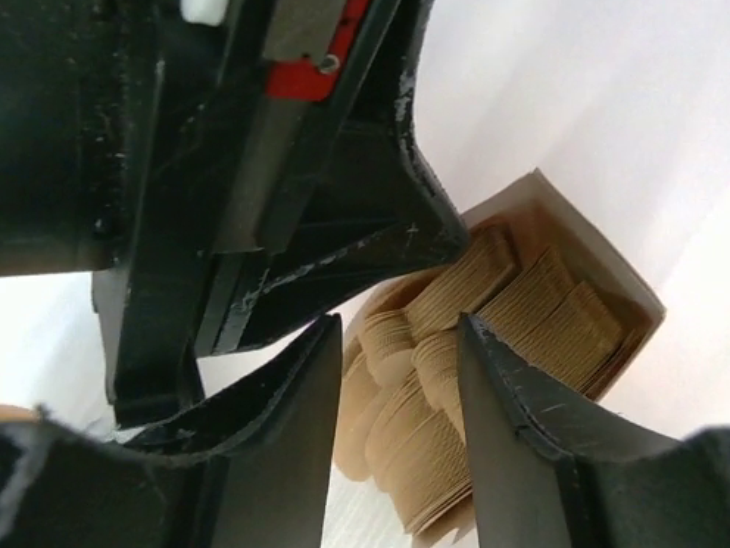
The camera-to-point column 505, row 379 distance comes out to 9.9 cm.
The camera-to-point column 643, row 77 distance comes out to 28.6 cm.
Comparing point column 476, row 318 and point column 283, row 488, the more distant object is point column 476, row 318.
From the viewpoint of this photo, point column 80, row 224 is 8.7 cm away.
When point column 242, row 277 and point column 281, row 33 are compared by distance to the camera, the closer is point column 281, row 33.
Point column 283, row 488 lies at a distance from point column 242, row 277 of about 4.4 cm.
